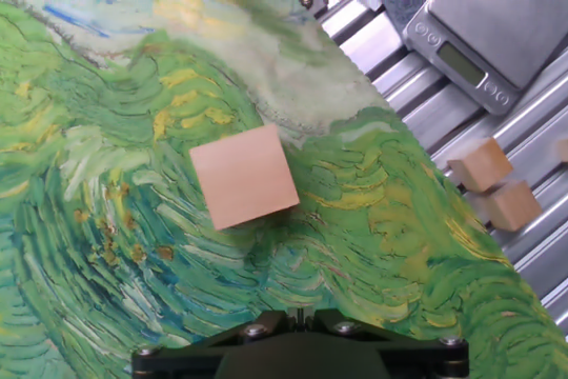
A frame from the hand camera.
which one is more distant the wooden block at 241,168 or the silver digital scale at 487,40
silver digital scale
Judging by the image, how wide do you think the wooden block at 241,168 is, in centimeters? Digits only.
5.9
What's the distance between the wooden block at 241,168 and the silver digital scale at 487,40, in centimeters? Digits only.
21.8
